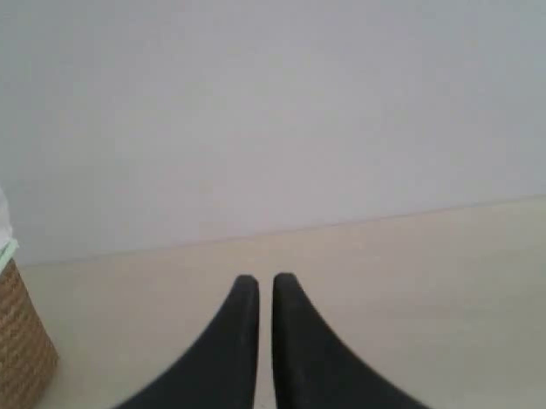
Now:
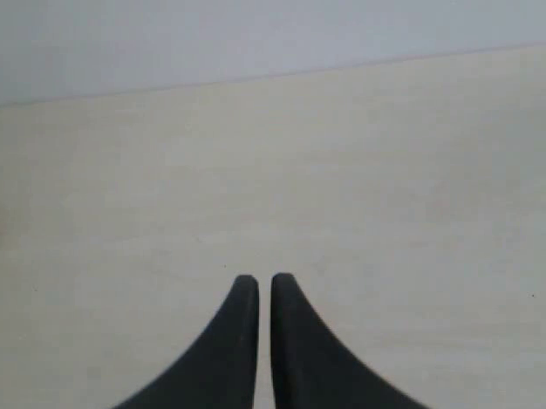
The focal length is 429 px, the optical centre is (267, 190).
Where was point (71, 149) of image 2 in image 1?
[147, 306]
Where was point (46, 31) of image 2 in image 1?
[133, 200]
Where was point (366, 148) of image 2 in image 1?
[429, 304]
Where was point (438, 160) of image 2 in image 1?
[506, 317]
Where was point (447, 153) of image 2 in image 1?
[514, 309]
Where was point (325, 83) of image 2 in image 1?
[380, 235]
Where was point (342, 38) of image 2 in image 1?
[392, 194]
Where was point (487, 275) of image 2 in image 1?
out of view
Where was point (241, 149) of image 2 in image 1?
hidden
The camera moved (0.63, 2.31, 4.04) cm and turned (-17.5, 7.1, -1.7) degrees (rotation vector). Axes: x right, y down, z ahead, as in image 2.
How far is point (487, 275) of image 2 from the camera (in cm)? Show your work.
In image 1: out of view, so can't triangulate
Estimated depth ~ 32.0 cm
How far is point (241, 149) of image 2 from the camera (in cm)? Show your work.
In image 1: hidden, so can't triangulate
Estimated depth ~ 50.4 cm
